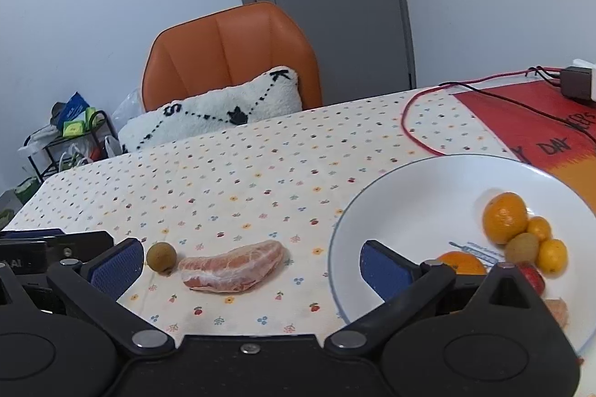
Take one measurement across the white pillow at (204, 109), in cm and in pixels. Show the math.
True span ≈ 46.1 cm
Edges: (122, 129), (296, 87)
Apparent span = √((296 − 122)² + (129 − 87)²) = 179 px
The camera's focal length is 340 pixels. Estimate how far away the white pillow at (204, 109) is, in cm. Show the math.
Distance from the camera = focal length × true span / apparent span = 340 × 46.1 / 179 = 87.6 cm
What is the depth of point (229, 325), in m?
0.221
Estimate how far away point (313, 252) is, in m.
0.265
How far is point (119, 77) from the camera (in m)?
1.881
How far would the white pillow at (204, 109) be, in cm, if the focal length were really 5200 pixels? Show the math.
Distance from the camera = focal length × true span / apparent span = 5200 × 46.1 / 179 = 1339.2 cm
